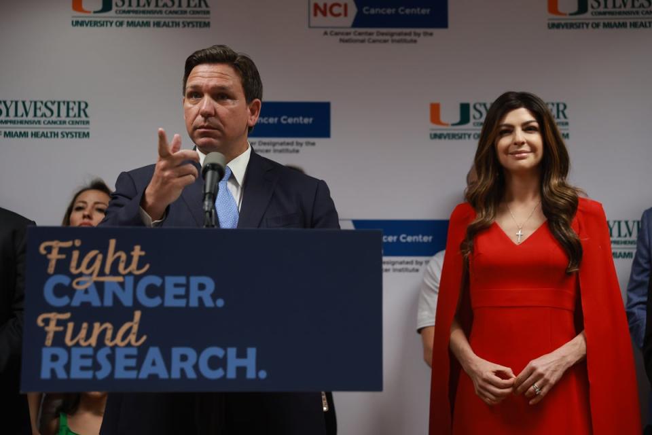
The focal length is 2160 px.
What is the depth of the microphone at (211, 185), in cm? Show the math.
Edges: (213, 152), (213, 228)
Physical span parallel to the image plane ~ 13.5 cm
Span in pixels = 228 - 152 = 76 px
Depth = focal length * physical span / span in pixels = 2160 * 13.5 / 76 = 383.7 cm
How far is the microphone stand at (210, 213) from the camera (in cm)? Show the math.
Edges: (209, 193), (210, 228)
Physical span parallel to the image plane ~ 6.1 cm
Span in pixels = sqrt((210 - 209)**2 + (228 - 193)**2) = 35 px
Depth = focal length * physical span / span in pixels = 2160 * 6.1 / 35 = 376.5 cm
